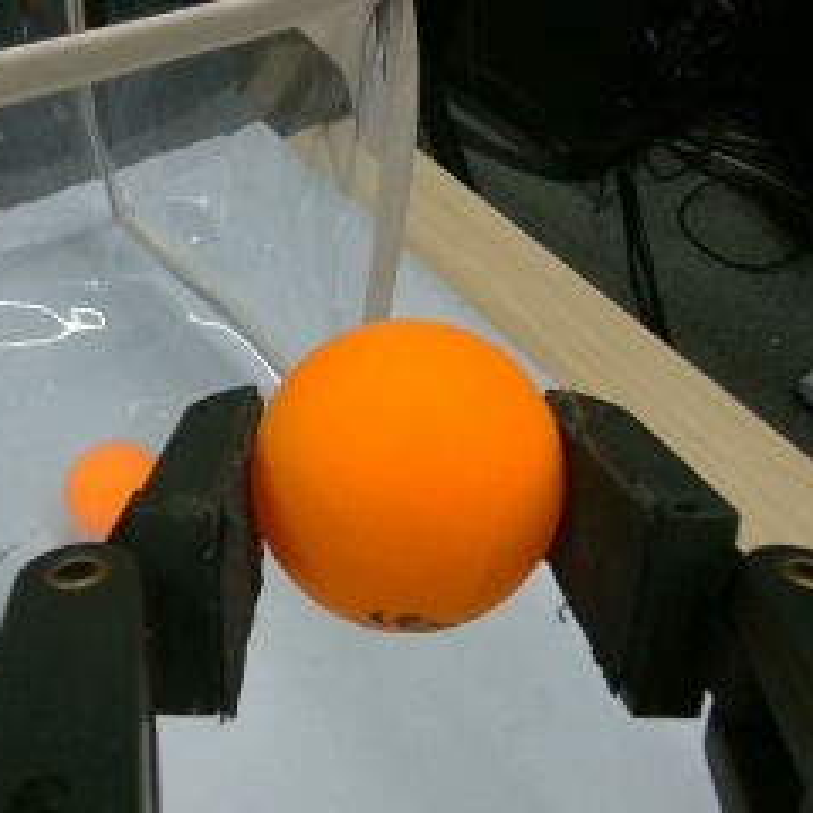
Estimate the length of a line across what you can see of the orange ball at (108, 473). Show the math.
Real size ≈ 3.8 cm
Endpoints: (75, 523), (130, 441)
Size in pixels = √((130 - 75)² + (523 - 441)²) = 99 px
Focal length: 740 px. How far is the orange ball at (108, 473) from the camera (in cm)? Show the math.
Depth = focal length · real size / size in pixels = 740 · 3.8 / 99 = 28.4 cm
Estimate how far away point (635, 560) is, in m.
0.072
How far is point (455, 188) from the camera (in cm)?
51.2
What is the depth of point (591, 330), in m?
0.442
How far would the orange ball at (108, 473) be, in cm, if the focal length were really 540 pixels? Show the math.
Depth = focal length · real size / size in pixels = 540 · 3.8 / 99 = 20.7 cm
